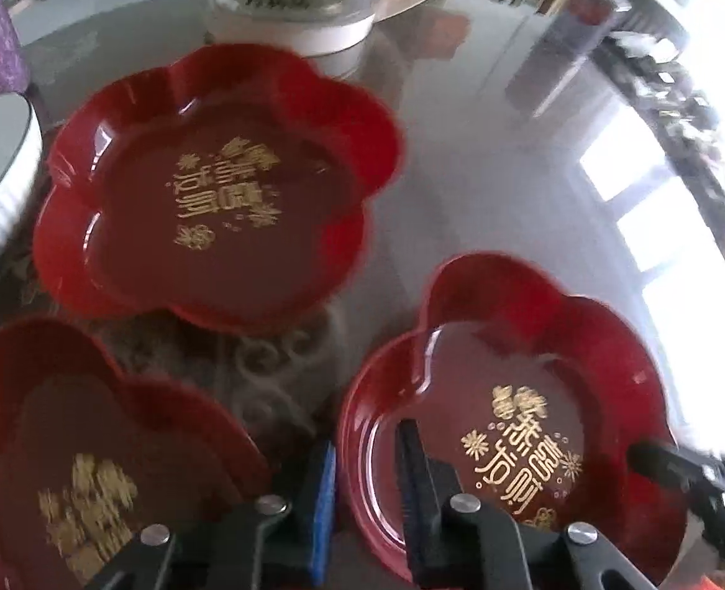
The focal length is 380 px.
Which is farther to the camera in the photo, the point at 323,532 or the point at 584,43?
the point at 584,43

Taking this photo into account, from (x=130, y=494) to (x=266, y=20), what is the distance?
30.1 centimetres

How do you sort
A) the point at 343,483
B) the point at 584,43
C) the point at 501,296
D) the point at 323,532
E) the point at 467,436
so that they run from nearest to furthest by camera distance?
1. the point at 323,532
2. the point at 343,483
3. the point at 467,436
4. the point at 501,296
5. the point at 584,43

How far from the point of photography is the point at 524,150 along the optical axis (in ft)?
0.902

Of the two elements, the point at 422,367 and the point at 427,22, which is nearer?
the point at 422,367

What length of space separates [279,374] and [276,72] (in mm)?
174

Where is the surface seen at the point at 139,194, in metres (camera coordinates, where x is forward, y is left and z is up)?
(0.179, 0.121, 0.058)

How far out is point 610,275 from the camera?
0.248m

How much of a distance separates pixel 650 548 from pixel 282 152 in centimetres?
29.2

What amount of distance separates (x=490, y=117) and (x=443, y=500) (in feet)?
0.964

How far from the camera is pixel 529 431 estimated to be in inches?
6.54

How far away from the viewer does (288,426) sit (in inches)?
6.34

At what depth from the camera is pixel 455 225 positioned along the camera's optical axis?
22.6 centimetres

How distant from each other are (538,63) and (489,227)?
292mm

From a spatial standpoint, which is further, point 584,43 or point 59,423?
point 584,43

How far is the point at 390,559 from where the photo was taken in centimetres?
10.9

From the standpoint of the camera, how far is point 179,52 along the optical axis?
240 mm

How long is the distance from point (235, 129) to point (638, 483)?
301 millimetres

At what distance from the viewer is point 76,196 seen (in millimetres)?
149

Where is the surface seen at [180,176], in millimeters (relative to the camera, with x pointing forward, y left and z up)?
(189, 101, 68)

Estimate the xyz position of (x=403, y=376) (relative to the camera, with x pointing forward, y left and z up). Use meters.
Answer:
(0.154, -0.017, -0.033)

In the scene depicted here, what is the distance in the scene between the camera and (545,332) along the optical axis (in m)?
0.183

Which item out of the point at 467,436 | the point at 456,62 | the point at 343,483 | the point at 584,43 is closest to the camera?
the point at 343,483
